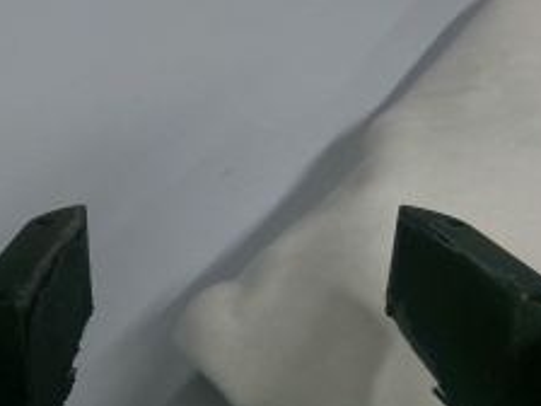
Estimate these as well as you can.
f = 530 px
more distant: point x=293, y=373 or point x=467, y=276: point x=293, y=373
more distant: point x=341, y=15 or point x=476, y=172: point x=341, y=15
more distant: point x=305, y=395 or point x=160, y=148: point x=160, y=148
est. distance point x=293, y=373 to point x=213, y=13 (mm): 149
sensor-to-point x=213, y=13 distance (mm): 215
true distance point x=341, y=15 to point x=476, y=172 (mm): 99
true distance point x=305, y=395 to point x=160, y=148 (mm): 91
